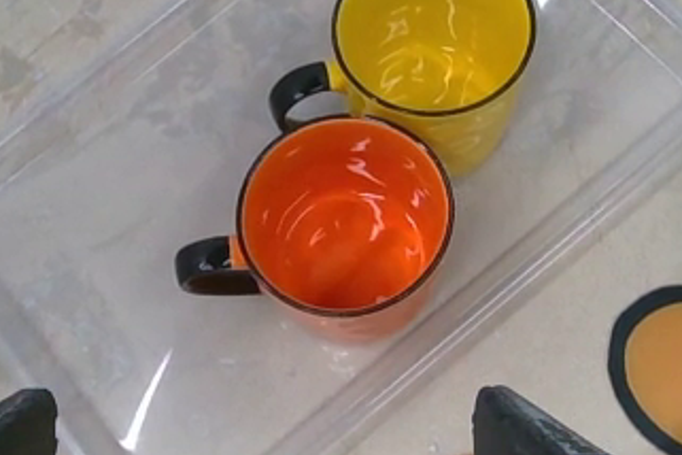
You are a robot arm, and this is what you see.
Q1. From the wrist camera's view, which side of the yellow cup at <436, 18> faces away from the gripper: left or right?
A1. right

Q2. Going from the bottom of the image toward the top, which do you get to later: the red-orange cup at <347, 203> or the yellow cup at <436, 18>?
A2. the yellow cup

